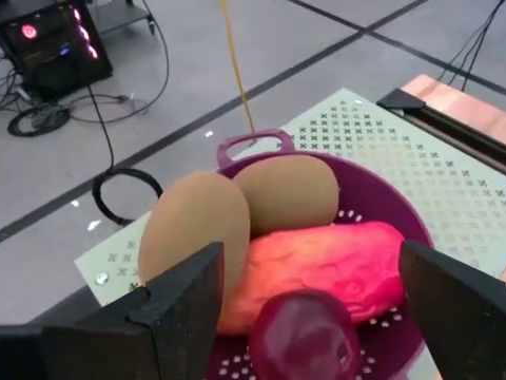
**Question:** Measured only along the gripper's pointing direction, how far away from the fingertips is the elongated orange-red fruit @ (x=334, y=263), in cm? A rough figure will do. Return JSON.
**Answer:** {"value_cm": 5}

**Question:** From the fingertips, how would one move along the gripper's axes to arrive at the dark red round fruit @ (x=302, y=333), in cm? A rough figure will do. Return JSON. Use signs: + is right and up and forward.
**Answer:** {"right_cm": 0, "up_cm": -4, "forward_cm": 1}

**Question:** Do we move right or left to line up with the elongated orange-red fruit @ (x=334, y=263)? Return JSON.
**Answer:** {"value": "right"}

